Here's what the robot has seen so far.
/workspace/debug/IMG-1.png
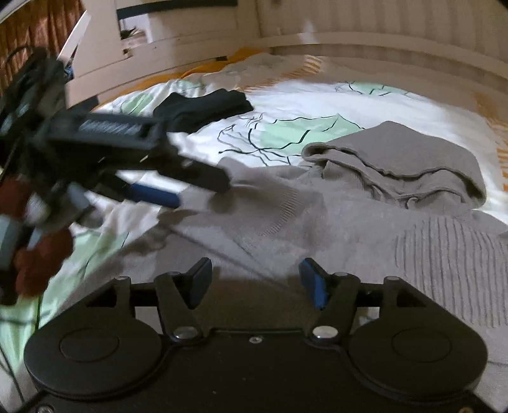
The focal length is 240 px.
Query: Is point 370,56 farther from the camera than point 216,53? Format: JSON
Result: {"estimate": false}
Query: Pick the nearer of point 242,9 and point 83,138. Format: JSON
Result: {"estimate": "point 83,138"}
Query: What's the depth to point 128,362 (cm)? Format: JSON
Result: {"estimate_cm": 4.0}
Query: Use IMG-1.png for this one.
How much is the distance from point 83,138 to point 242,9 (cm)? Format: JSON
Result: {"estimate_cm": 147.7}
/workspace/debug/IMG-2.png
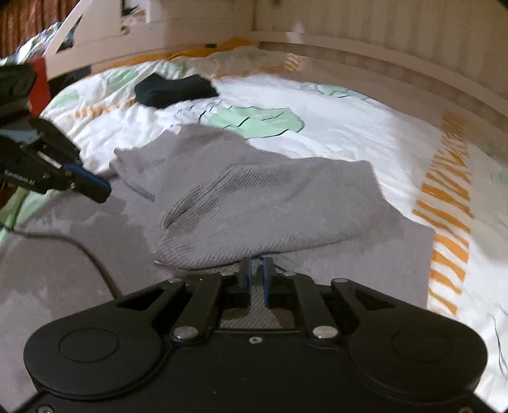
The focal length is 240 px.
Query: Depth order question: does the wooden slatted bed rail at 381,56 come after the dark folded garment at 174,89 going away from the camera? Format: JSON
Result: {"estimate": true}
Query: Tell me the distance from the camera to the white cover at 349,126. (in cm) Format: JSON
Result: {"estimate_cm": 49.1}
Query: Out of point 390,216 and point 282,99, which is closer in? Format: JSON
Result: {"estimate": "point 390,216"}
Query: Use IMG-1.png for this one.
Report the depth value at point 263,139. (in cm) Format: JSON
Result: {"estimate_cm": 42.0}
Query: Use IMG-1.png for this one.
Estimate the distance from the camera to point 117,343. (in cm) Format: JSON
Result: {"estimate_cm": 4.6}
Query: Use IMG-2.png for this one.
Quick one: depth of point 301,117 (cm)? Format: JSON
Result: {"estimate_cm": 53.2}
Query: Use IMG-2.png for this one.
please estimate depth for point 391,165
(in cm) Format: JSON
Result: {"estimate_cm": 35.8}
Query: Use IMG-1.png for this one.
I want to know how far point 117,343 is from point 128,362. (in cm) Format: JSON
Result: {"estimate_cm": 0.8}
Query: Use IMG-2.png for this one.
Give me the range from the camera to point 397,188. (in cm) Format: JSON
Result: {"estimate_cm": 30.4}
